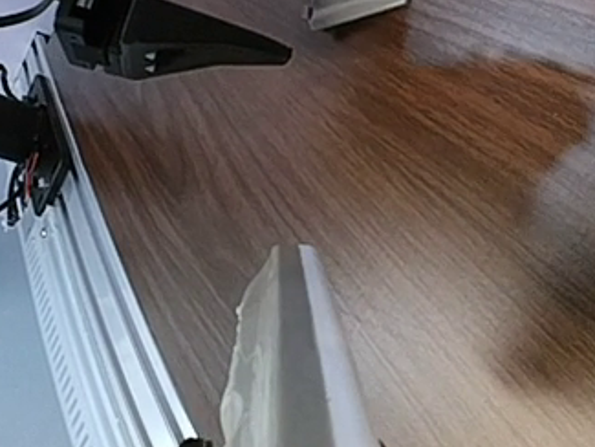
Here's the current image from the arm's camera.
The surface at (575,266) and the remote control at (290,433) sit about 15.1 cm from each other.
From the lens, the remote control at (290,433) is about 6.7 cm away.
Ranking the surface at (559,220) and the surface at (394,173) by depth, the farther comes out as the surface at (394,173).
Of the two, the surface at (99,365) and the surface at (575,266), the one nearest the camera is the surface at (575,266).
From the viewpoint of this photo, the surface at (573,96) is 19.7 cm away.
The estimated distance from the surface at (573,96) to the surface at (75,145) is 44.0 cm.
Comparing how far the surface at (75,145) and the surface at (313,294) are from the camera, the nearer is the surface at (313,294).
